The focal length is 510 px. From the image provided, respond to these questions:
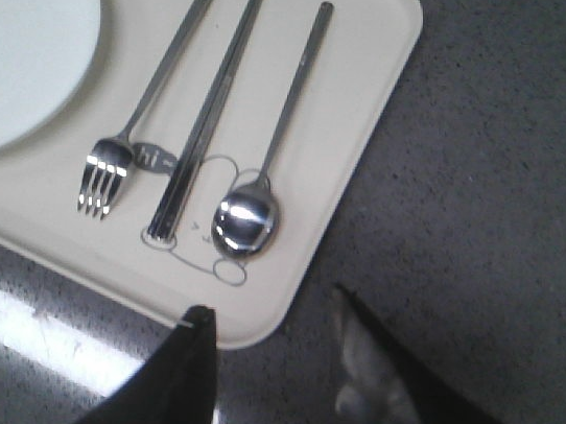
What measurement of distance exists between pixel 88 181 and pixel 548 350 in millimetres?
284

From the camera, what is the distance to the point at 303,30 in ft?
1.112

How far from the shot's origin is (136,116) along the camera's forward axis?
31.1 cm

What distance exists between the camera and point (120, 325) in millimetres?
291

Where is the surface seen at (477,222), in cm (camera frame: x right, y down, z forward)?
(11.9, 0.7, 32.0)

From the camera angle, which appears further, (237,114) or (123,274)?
(237,114)

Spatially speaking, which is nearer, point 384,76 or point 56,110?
point 56,110

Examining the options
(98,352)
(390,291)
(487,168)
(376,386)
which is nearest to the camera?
(376,386)

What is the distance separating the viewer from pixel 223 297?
297 millimetres

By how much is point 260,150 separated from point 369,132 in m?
0.068

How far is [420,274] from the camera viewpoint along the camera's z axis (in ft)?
1.017

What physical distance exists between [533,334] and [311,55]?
21.6 centimetres

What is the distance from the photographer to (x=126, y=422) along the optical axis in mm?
70

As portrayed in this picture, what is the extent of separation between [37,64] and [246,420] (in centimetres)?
24.7

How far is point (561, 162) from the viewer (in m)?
0.333

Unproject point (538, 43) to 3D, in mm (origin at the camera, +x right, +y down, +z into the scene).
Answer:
(172, -114, 352)

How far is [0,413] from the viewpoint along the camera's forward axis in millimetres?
276

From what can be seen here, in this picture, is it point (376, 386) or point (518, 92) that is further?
point (518, 92)

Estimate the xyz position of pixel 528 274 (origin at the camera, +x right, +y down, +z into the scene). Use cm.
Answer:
(14.7, 3.7, 31.5)

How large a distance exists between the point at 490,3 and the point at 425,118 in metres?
0.099

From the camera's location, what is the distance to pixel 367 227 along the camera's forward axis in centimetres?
31.4

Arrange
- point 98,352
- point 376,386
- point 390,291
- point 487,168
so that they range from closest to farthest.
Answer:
point 376,386, point 98,352, point 390,291, point 487,168

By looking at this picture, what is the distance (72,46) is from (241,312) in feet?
0.639
